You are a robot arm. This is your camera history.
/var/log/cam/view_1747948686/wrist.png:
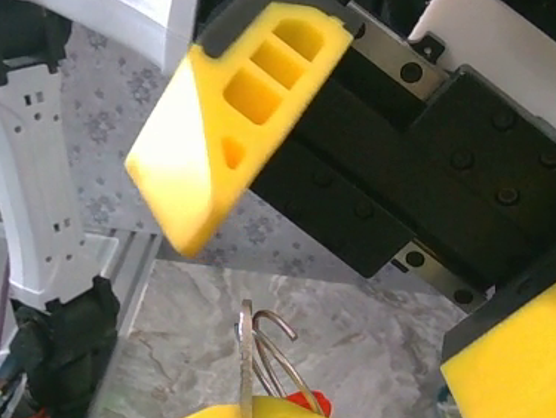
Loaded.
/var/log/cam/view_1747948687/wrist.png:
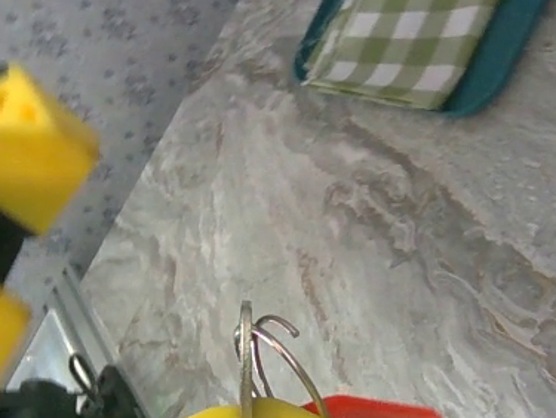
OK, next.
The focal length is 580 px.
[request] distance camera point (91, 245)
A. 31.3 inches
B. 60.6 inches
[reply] A
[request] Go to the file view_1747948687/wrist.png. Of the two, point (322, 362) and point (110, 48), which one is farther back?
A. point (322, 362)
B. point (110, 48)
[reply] B
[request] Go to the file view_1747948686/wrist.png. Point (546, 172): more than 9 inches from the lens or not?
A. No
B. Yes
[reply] A
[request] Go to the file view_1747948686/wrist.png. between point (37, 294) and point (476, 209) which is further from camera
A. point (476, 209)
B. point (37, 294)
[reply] B
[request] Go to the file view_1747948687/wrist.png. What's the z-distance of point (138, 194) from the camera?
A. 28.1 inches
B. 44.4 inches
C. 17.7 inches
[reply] A
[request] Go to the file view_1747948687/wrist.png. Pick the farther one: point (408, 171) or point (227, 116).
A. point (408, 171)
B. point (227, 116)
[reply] B
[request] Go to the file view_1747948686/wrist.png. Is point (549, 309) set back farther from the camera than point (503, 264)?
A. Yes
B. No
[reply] B
